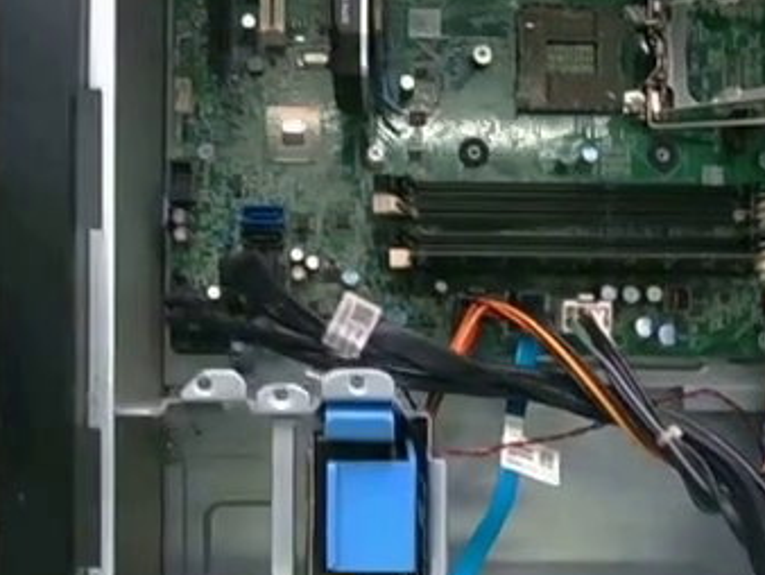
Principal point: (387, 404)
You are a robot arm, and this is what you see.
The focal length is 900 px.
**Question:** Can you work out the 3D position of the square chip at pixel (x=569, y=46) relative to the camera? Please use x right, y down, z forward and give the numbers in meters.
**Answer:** (0.072, -0.142, 0.354)

